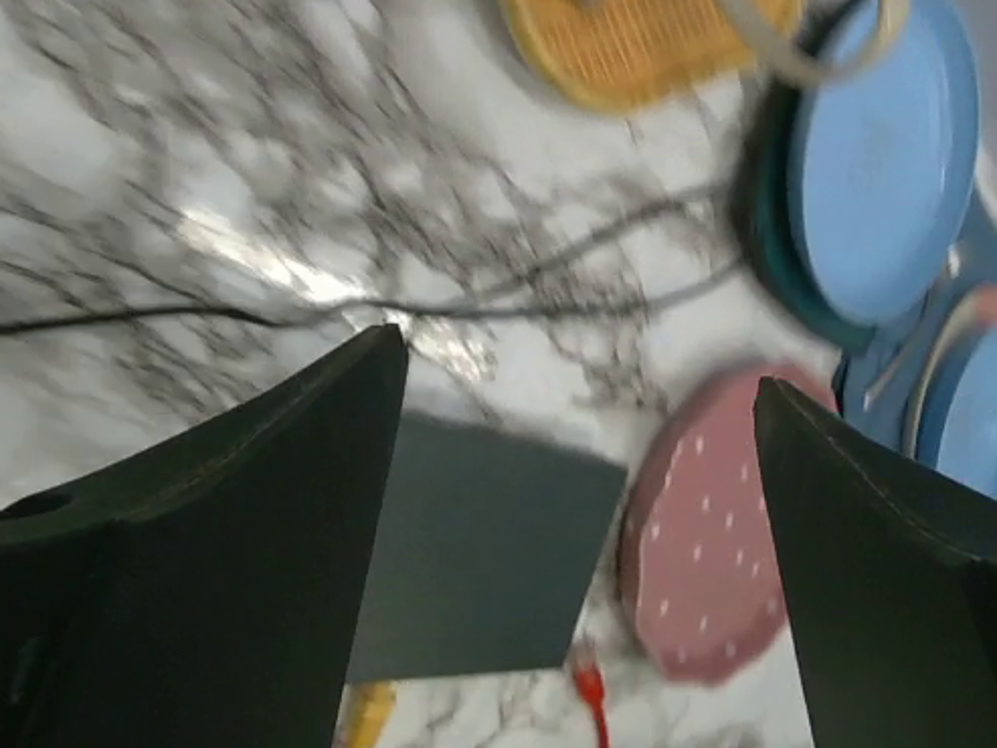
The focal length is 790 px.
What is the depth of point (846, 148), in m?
0.472
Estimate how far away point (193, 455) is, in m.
0.102
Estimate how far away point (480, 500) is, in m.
0.315
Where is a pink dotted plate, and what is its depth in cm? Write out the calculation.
Position in the image: (696, 556)
Endpoints: (679, 681), (751, 367)
Size in the image = √((751 − 679)² + (681 − 367)²) = 322 px
Actual size ≈ 18.1 cm
Distance = focal length × actual size / size in the image = 790 × 18.1 / 322 = 44.4 cm
